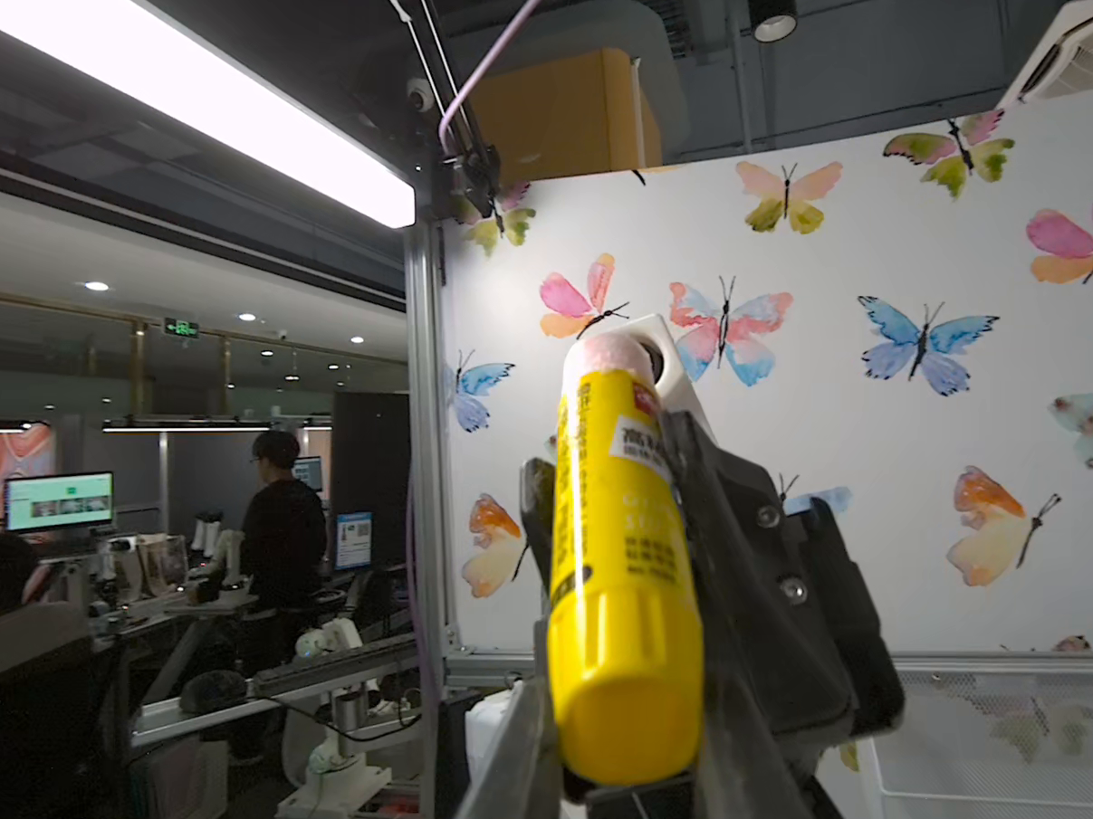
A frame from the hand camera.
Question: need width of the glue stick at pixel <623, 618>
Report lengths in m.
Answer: 0.022

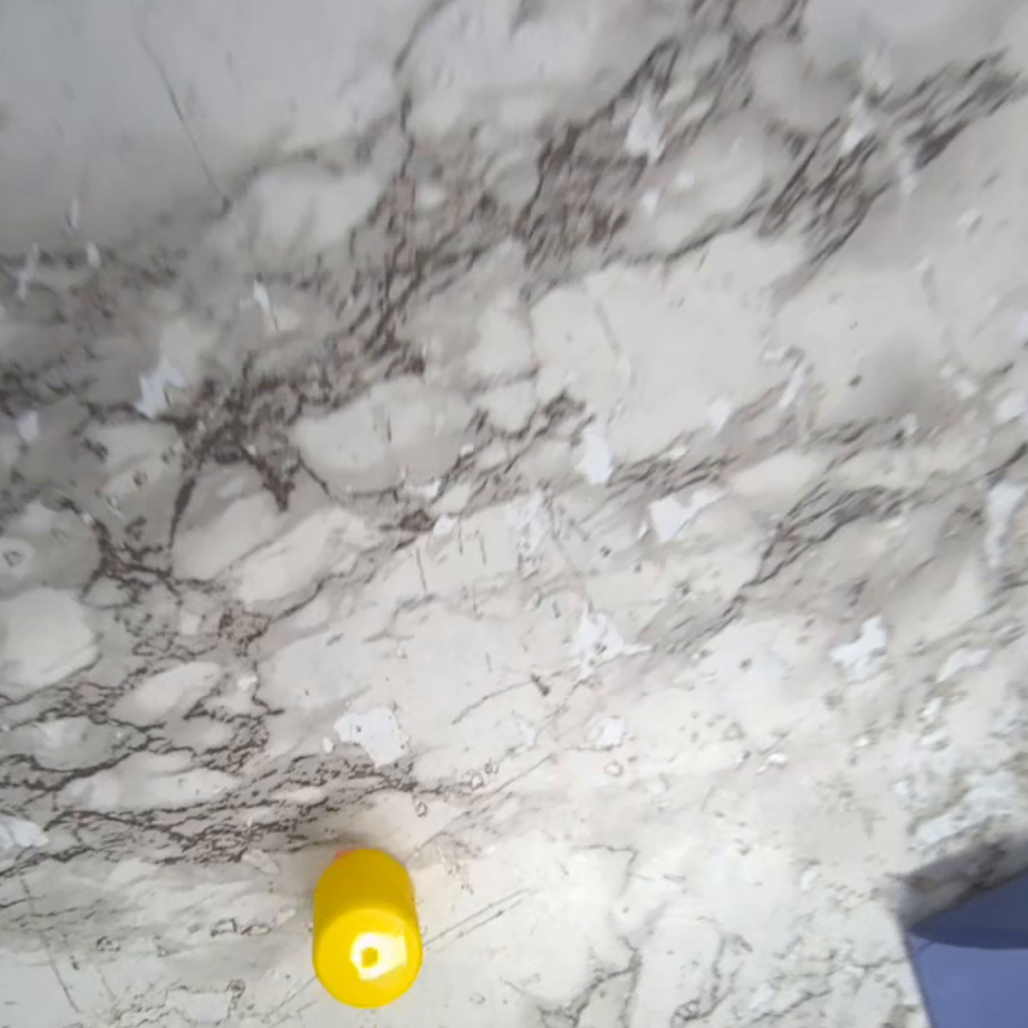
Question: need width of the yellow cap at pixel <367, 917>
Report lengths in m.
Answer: 0.023

